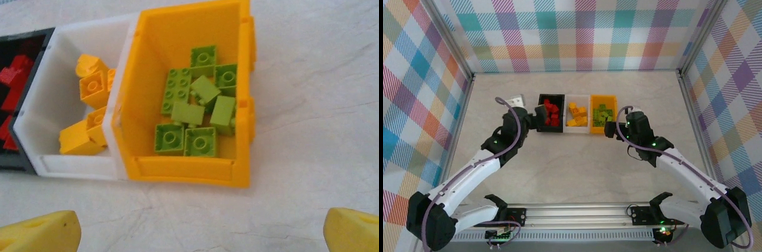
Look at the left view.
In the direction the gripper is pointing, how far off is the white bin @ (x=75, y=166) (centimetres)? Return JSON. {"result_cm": 14.9}
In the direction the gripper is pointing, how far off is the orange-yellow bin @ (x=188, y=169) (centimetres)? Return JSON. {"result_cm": 11.9}
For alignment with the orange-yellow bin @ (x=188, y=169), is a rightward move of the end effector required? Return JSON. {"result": false}
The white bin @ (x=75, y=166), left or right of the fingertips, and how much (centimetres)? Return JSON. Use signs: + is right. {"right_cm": -13.3}
